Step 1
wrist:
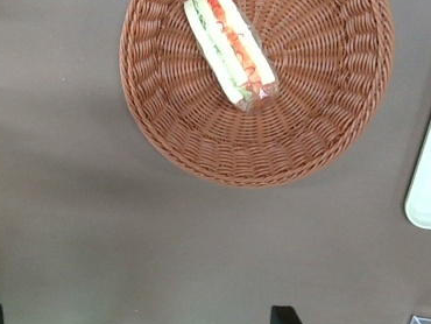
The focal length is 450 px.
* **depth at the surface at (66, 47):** 54.1 cm
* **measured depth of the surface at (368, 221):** 62.5 cm
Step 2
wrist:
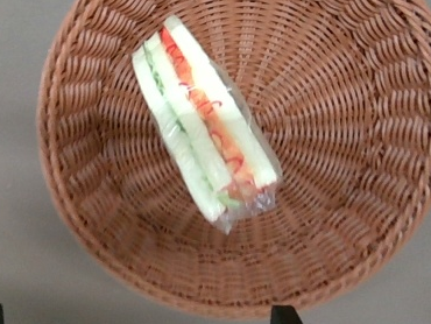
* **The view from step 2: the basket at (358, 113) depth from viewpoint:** 36.4 cm
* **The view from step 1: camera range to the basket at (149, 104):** 52.8 cm
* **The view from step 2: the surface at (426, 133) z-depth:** 33.0 cm
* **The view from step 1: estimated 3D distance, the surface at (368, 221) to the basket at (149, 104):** 33.3 cm
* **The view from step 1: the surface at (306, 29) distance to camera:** 52.5 cm
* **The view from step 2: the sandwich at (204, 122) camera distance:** 27.1 cm
